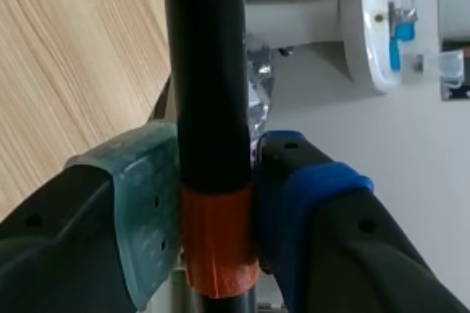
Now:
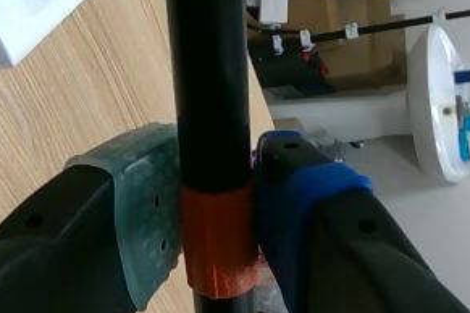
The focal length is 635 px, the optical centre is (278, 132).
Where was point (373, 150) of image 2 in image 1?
[303, 59]
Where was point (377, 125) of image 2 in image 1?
[306, 30]
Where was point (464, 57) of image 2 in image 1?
out of view
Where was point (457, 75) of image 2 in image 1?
out of view
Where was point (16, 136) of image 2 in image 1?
out of view
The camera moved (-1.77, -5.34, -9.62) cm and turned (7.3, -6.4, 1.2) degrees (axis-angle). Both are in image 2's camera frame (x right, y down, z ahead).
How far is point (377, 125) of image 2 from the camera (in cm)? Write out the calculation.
In image 1: (306, 30)
Lens distortion: small
With the camera's turn undone = (306, 30) rotated by (-7.3, 6.4, -1.2) degrees = (376, 110)
Shift in y = 110 - 125 = -15 px
Pixels from centre = 110 - 132 = -22 px
Depth = (focal length × move down - pixels from centre × move ahead) / shift = (635 × (-5.34) - (-22) × (-9.62)) / (-15) = (-3390.9 - 211.64) / (-15) = -3602.54 / (-15) = 240.2 cm
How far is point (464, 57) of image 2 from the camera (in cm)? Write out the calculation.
In image 1: out of view, so can't triangulate
Depth ≈ 251.3 cm
